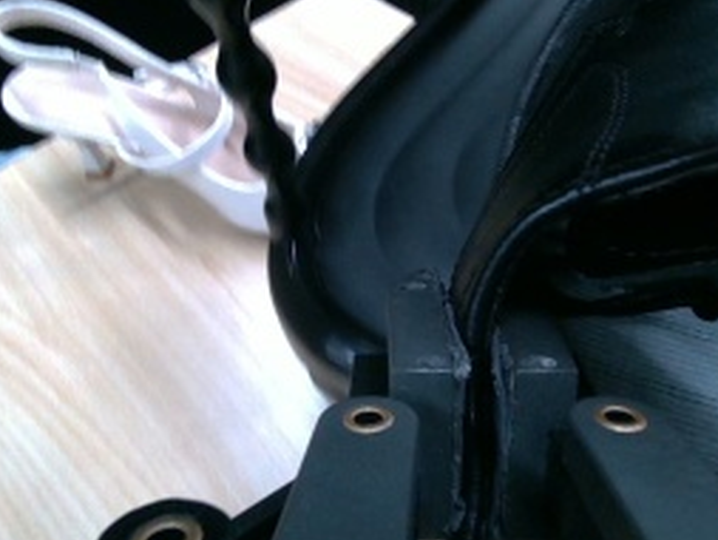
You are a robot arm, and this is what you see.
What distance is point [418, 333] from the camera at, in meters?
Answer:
0.087 meters.
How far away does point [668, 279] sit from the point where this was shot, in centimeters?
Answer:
7.9 centimeters.
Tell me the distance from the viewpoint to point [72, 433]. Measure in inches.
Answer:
12.2 inches.
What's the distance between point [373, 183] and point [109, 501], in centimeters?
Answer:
19.3 centimeters.
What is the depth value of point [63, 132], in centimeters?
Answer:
35.9 centimeters.
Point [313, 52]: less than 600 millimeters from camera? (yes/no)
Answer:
Yes.
